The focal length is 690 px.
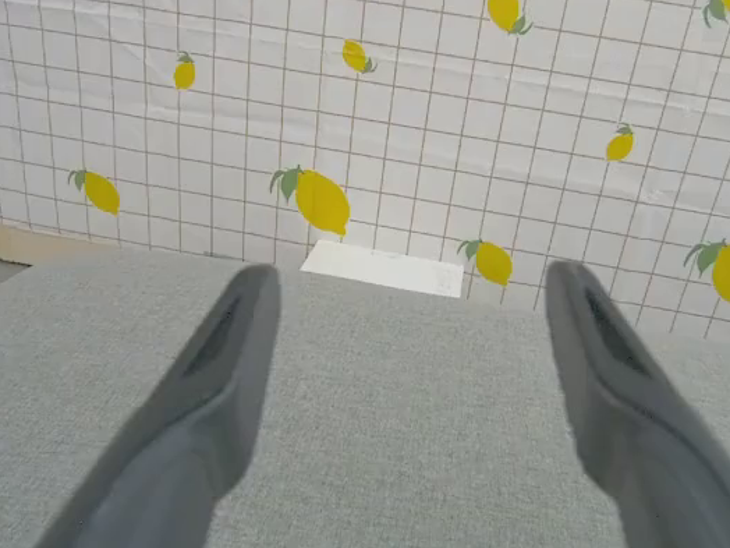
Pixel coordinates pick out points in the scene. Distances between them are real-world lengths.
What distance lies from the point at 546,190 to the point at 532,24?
0.728 ft

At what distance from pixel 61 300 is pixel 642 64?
0.725 m

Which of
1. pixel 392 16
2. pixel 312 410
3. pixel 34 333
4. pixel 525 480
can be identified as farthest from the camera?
pixel 392 16

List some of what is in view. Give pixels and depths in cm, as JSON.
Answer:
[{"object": "lemon-patterned partition", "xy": [403, 69], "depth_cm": 89.1}]

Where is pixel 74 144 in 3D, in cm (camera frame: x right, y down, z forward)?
(-43.6, -19.6, 102.8)

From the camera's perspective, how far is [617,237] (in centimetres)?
94.3

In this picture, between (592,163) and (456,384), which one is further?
(592,163)

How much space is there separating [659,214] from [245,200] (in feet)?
1.925

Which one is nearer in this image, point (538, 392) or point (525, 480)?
point (525, 480)

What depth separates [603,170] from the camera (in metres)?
0.904

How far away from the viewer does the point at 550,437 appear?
0.346 meters

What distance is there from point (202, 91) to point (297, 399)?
2.299 ft

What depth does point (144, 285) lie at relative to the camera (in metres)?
0.464

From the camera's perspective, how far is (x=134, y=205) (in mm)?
1060

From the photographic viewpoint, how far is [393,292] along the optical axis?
1.561 ft

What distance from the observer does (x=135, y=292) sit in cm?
45.6

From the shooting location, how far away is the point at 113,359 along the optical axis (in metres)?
0.385

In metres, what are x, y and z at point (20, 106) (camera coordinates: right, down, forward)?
(-0.513, -0.250, 1.014)
